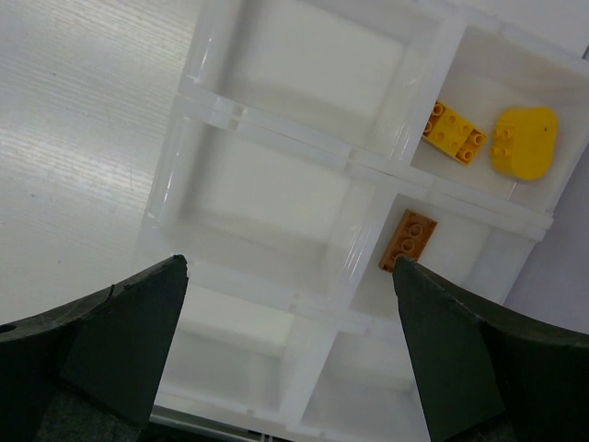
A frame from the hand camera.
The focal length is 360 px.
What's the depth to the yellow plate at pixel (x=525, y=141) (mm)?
311 mm.
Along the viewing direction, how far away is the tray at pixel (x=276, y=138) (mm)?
262 mm.
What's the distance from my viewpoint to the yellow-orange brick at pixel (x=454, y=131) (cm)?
31.5 cm.
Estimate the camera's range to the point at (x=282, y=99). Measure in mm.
325 mm.
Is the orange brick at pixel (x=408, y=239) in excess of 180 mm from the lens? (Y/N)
Y.
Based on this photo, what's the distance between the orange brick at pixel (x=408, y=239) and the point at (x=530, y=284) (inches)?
5.2 in.
